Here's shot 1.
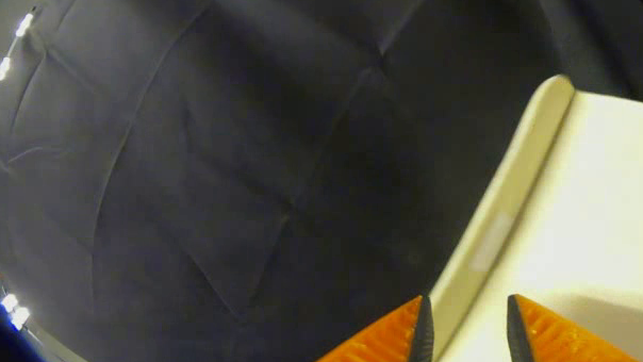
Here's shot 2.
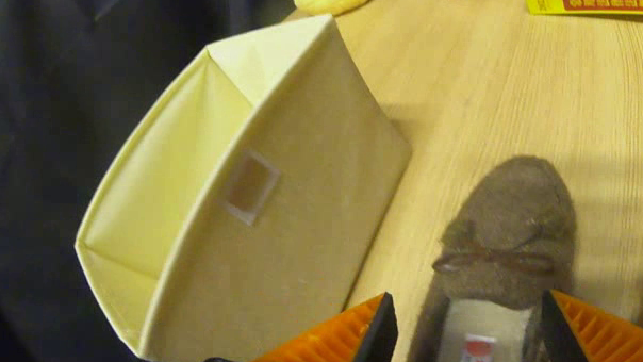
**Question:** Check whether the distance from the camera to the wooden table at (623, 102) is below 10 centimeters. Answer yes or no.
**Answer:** No.

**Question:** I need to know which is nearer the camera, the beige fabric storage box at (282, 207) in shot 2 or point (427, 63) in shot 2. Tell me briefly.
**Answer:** The beige fabric storage box at (282, 207) in shot 2.

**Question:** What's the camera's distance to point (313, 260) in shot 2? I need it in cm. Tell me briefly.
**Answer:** 23.9 centimeters.

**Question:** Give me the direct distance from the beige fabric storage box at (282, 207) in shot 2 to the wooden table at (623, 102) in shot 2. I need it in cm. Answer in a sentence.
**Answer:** The distance is about 30.5 centimeters.

